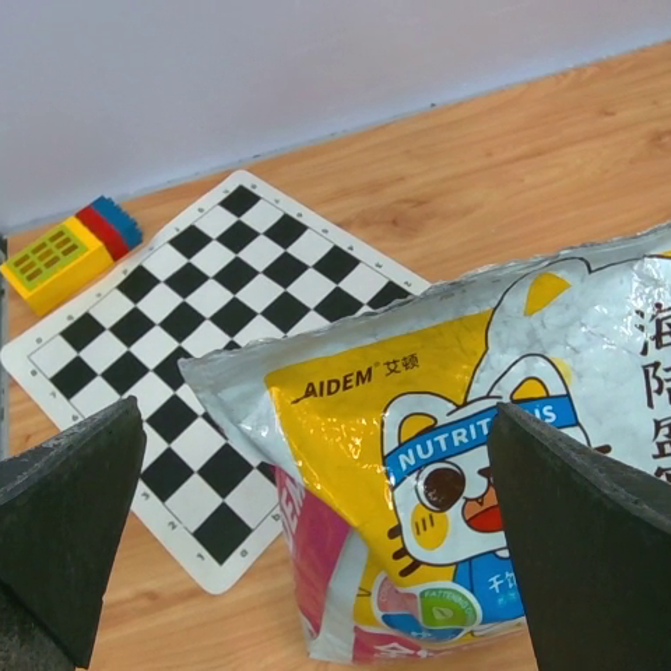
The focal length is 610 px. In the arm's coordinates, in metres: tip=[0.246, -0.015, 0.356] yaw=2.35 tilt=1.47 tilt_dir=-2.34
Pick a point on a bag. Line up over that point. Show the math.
Bag: at (607, 334)
Where the gripper would land: (369, 584)
Error right in the picture: about 0.122 m
Error up in the picture: about 0.095 m
Picture right, in the arm's axes = (cos(yaw), sin(yaw)) = (cos(2.35), sin(2.35)) = (-0.703, 0.711)
Picture up, in the arm's axes = (-sin(yaw), cos(yaw)) = (-0.711, -0.703)
Move = error right * picture right + error up * picture up = 0.122 * (-0.703, 0.711) + 0.095 * (-0.711, -0.703) = (-0.153, 0.020) m
Goal = tip + move = (0.246, -0.015) + (-0.153, 0.020) = (0.093, 0.005) m
Length of the move = sqrt((-0.153)^2 + 0.020^2) = 0.154 m
Lined up already (within 0.02 m)? 0.154 >= 0.02, so no
